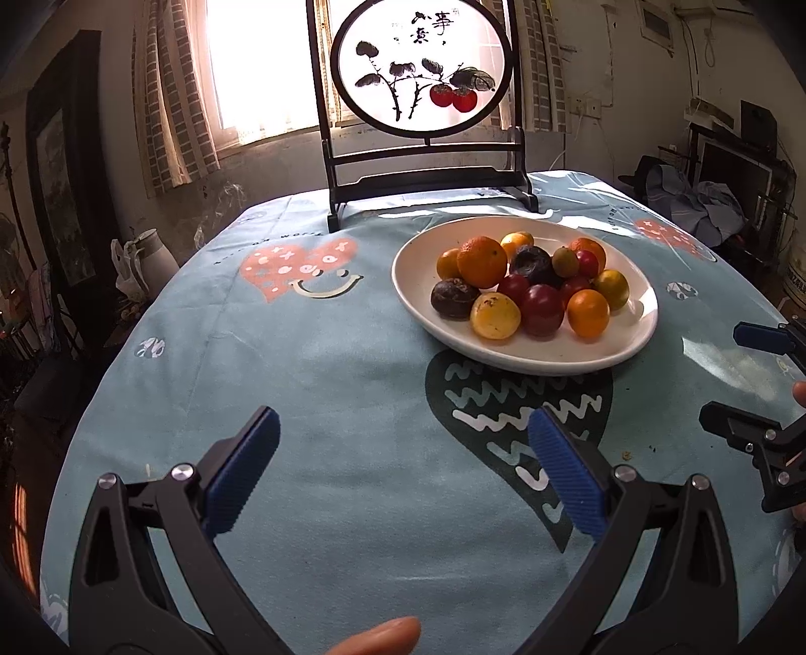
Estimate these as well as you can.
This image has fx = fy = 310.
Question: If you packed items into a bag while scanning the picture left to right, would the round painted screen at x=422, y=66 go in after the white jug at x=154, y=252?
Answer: yes

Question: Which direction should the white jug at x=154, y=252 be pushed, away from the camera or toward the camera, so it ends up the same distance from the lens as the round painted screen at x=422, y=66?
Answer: toward the camera

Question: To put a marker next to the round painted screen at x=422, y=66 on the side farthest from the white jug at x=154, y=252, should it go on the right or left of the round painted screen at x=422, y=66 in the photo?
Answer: right

